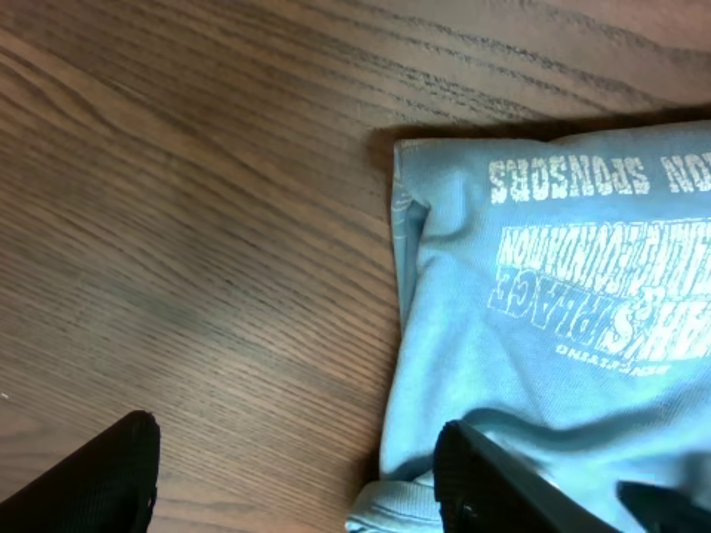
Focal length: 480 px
Relative to the end effector, the T-shirt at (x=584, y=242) falls on the right.
The camera is separated from the T-shirt by 5.6in.
In the wrist camera frame, the gripper points at the T-shirt by going up.
